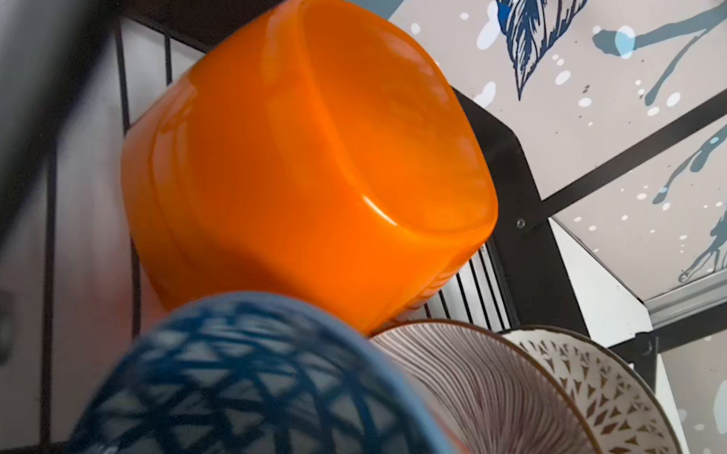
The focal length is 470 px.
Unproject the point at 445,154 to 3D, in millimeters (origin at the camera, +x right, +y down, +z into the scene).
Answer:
(29, -23, 161)

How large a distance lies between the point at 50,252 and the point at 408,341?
4.32 inches

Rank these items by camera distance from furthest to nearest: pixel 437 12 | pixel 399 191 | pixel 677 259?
pixel 677 259 → pixel 437 12 → pixel 399 191

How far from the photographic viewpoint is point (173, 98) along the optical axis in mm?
168

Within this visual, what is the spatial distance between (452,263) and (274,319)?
2.89 inches

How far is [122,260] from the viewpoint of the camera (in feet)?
0.548

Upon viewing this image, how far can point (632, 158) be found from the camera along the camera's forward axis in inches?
10.06

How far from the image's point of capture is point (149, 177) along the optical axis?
16.3cm

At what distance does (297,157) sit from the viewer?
5.26 inches

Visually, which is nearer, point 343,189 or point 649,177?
point 343,189

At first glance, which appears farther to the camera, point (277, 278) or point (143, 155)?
point (143, 155)

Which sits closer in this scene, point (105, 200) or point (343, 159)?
point (343, 159)

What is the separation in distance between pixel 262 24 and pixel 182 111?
0.119ft

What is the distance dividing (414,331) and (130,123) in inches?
4.95

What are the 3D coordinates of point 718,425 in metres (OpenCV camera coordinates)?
(0.467, 0.245, 0.535)

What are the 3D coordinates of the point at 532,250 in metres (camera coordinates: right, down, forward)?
(0.114, 0.015, 0.300)

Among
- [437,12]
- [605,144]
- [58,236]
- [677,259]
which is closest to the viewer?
[58,236]

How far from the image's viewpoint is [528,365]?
13.6cm

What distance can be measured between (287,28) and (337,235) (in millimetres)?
55

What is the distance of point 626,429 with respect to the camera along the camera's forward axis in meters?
0.167

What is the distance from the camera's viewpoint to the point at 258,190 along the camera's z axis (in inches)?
5.50

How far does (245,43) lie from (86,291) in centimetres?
8.3

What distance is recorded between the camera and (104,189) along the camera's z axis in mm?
175
